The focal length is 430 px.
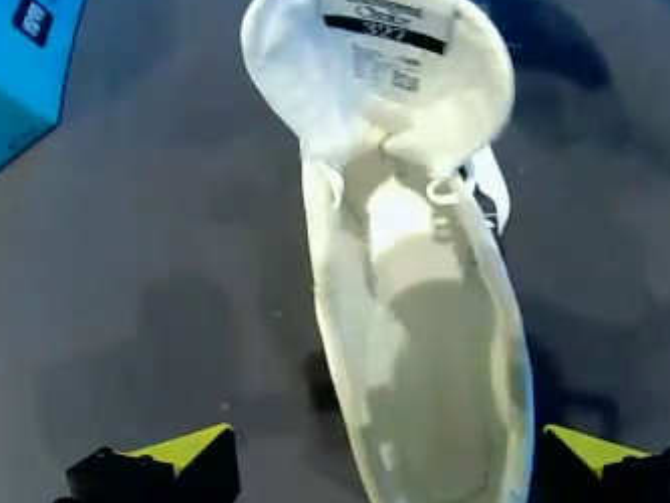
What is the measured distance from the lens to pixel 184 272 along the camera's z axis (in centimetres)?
28.1

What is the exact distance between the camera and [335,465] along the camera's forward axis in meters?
0.233

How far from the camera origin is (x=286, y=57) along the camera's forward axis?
4.47 inches

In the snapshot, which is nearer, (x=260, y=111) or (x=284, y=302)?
(x=284, y=302)

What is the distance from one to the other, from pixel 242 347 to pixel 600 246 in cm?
23.1

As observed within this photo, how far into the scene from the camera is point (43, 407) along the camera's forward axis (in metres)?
0.293

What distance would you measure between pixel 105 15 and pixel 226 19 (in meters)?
0.186

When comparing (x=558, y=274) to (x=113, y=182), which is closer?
(x=558, y=274)

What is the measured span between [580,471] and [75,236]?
1.217 ft

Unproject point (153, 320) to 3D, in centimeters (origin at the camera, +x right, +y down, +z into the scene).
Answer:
(-12.9, 4.7, 27.9)

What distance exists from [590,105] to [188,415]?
0.344 meters

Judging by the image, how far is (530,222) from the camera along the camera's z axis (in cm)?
23.5

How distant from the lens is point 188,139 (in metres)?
0.303

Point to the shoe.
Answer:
[425, 383]

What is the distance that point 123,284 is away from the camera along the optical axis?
29.1 cm

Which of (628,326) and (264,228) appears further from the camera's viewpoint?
(264,228)

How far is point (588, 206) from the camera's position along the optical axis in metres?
0.228

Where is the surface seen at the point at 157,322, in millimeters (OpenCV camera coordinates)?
(-125, 48, 278)
